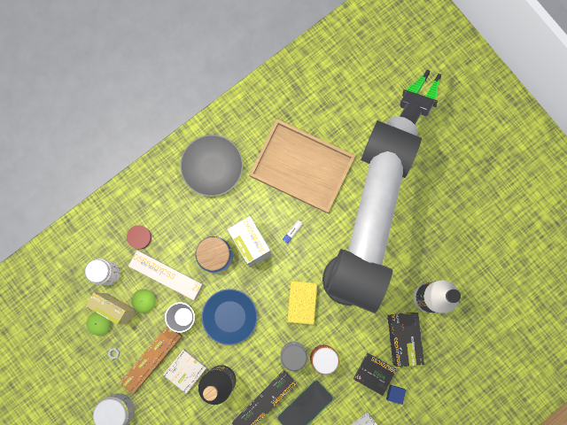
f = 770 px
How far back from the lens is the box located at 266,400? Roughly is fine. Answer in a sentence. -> The box located at 266,400 lies at roughly 1.9 metres from the camera.
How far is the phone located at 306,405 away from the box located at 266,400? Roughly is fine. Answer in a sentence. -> The segment joining the phone located at 306,405 and the box located at 266,400 has a length of 0.1 metres.
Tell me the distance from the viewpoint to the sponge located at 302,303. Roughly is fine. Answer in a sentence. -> The camera sees the sponge located at 302,303 at a depth of 1.9 metres.
